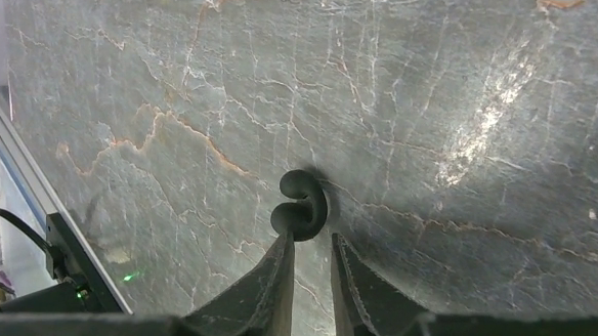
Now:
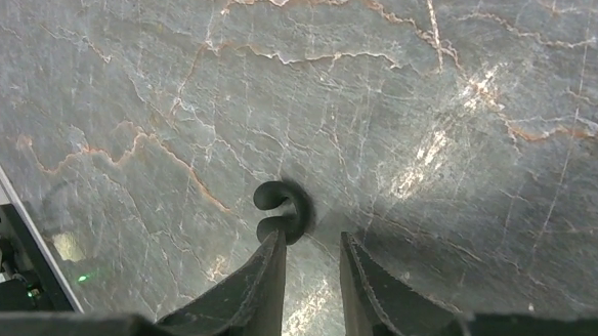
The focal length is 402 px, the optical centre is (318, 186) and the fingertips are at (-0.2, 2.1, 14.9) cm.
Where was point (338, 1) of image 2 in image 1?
out of view
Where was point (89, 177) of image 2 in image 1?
[119, 170]
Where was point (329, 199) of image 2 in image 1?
[345, 136]
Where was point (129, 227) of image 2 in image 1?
[159, 213]
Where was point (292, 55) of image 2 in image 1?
out of view
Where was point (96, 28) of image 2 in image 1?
[109, 18]
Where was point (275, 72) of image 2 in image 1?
[276, 11]
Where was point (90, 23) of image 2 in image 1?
[103, 14]
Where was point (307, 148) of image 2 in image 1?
[317, 85]
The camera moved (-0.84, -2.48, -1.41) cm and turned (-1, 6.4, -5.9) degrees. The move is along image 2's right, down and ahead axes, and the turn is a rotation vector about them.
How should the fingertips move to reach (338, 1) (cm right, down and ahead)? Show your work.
In image 1: out of view, so can't triangulate
Depth ≈ 14.1 cm
Right of the camera = (x - centre x) · depth / focal length = (338 - 318) · 14.1 / 402 = 0.7 cm
Down from the camera = (y - centre y) · depth / focal length = (1 - 186) · 14.1 / 402 = -6.5 cm
From the fingertips = (right, down, depth) - fingertips = (0.7, -6.5, 14.1) - (-0.2, 2.1, 14.9) = (0.9, -8.6, -0.8) cm
Between the fingers? no
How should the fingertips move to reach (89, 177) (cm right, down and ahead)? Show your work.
In image 1: (119, 170)
Lens distortion: small
Without the rotation = (119, 170) rotated by (1, -6.4, 5.9) degrees = (63, 138)
Shift in y = 138 - 177 = -39 px
Pixels from centre = 138 - 186 = -48 px
Depth = (focal length · move down - pixels from centre · move ahead) / shift = (402 · (-2.48) - (-48) · (-1.41)) / (-39) = (-996.96 - 67.68) / (-39) = -1064.64 / (-39) = 27.3 cm
Right of the camera ≈ -15.8 cm
Down from the camera ≈ -0.6 cm
From the fingertips = (right, down, depth) - fingertips = (-15.8, -0.6, 27.3) - (-0.2, 2.1, 14.9) = (-15.6, -2.7, 12.4) cm
Between the fingers? no
